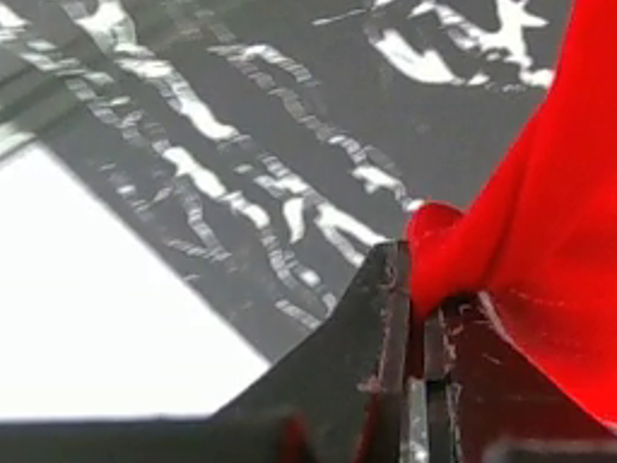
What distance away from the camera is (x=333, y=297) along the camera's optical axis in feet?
1.262

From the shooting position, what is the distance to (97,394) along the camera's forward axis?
0.487 metres

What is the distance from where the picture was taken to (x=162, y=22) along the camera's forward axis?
34.9 centimetres

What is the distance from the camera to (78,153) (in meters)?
0.451

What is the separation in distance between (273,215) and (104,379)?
164 millimetres

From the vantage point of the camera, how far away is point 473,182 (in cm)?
29.2

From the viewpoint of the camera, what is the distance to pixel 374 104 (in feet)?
0.986

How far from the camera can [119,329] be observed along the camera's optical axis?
1.659 ft

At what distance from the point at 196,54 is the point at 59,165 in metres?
0.152

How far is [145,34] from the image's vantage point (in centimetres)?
36.1

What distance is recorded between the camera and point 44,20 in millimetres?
403

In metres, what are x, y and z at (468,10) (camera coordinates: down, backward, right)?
(-0.061, -0.252, 0.044)

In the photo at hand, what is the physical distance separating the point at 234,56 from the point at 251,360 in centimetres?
17.8

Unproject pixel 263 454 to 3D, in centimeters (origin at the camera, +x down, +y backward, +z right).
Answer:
(0.8, -3.7, -0.2)

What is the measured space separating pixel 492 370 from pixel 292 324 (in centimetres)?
32.4

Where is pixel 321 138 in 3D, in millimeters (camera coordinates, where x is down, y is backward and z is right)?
(-33, -329, 5)
